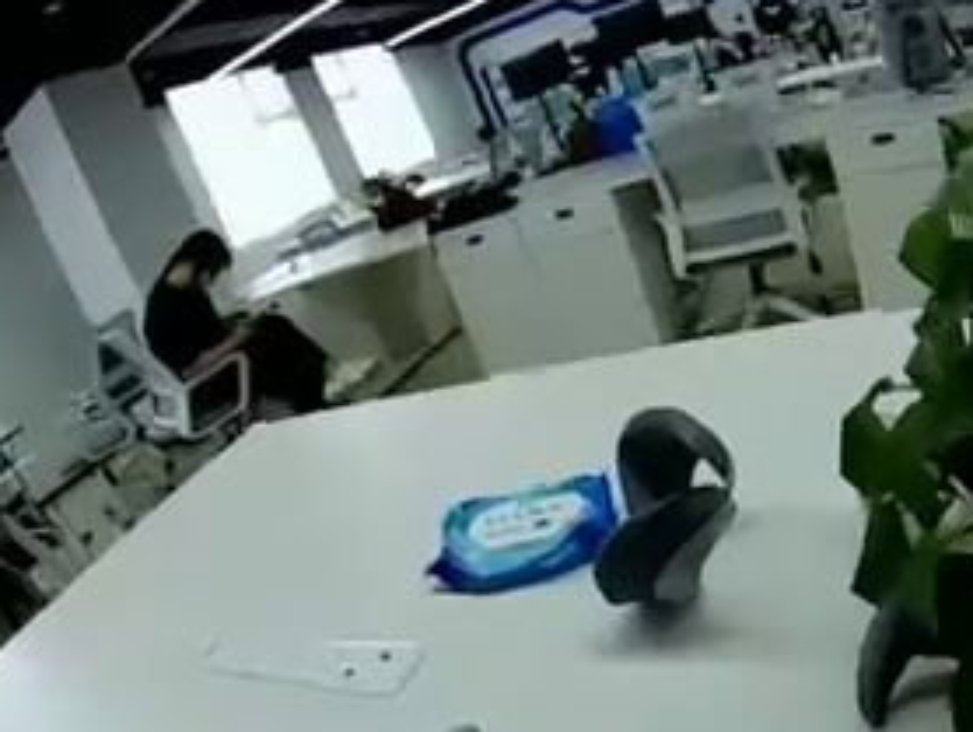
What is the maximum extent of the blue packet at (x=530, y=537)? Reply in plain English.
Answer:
About 16.8 cm.
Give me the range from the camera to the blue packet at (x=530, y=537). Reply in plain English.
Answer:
It's roughly 65.5 cm from the lens.
